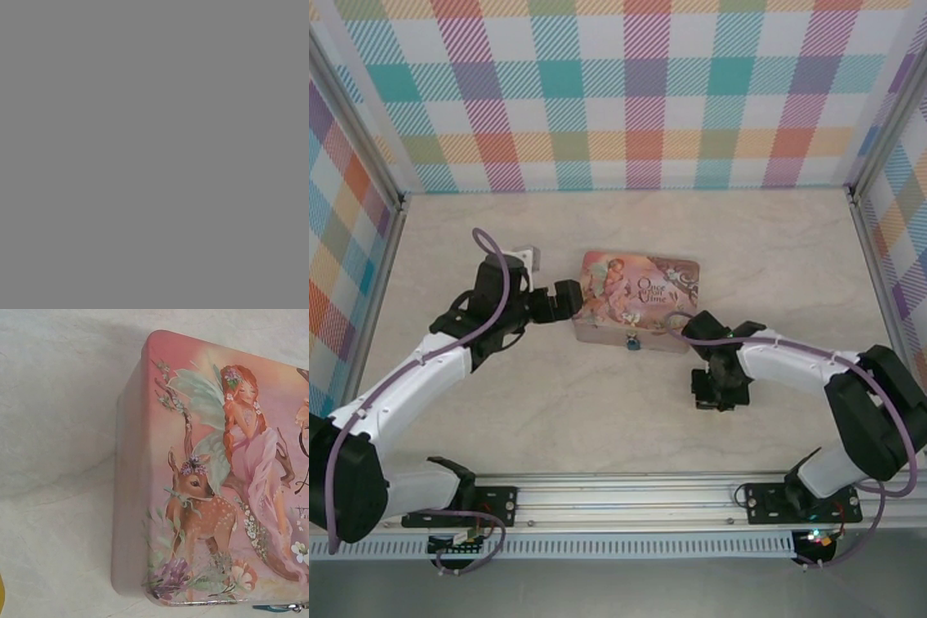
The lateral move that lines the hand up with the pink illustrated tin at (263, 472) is 6.6 centimetres to the right.
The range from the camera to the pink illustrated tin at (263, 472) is 22.4 centimetres.
